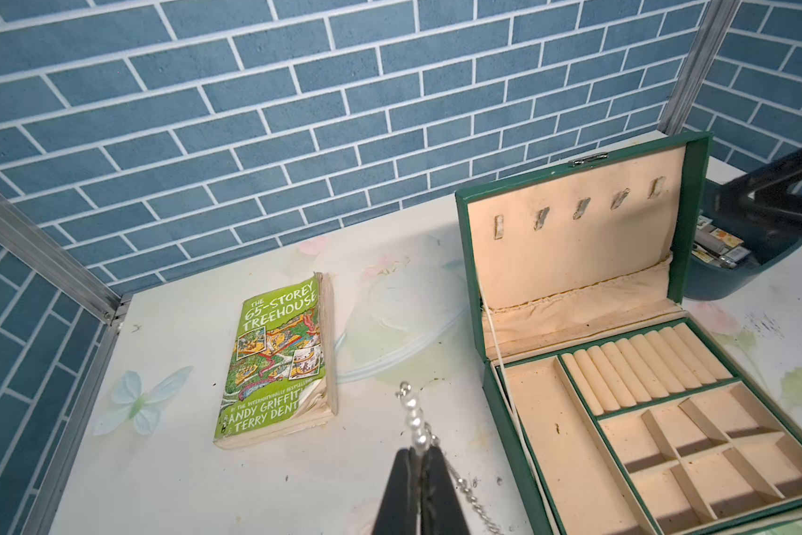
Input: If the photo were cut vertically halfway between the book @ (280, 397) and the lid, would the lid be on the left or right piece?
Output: right
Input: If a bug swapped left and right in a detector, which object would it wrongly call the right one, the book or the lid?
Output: the book
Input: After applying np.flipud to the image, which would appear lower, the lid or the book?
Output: the lid
